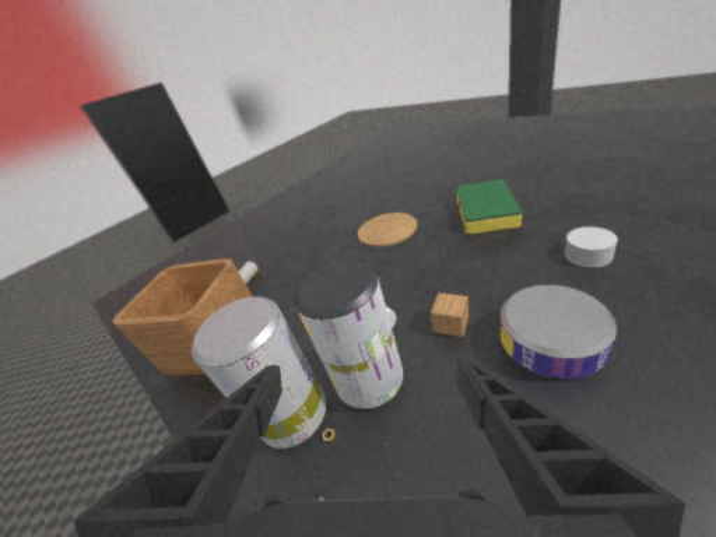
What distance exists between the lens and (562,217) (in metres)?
0.441

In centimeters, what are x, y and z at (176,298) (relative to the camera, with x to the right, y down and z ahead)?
(-23.9, 4.0, 42.4)

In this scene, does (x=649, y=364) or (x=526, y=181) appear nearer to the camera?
(x=649, y=364)

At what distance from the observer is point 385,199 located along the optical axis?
2.065ft

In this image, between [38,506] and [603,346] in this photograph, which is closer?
[603,346]

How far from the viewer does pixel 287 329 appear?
0.244 m

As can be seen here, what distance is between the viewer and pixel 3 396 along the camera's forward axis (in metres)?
1.712

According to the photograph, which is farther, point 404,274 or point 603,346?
point 404,274

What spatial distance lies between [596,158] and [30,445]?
222.7 cm

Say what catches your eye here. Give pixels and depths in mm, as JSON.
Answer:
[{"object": "block", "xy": [449, 315], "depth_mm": 312}, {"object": "nut", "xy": [325, 435], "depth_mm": 273}, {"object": "can", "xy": [351, 332], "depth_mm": 227}, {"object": "cap", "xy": [590, 246], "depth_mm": 347}, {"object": "coaster", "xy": [388, 230], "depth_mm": 523}, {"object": "bin", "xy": [178, 298], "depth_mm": 426}]

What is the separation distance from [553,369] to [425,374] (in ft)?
0.341

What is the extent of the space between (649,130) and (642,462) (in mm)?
632

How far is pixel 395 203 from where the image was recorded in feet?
1.981

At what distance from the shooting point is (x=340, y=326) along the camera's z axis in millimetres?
223

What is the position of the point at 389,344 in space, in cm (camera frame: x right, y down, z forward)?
(2.6, 6.2, 26.1)

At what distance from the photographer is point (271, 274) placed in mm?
509

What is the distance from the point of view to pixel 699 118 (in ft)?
1.885

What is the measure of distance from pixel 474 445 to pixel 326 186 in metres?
0.640
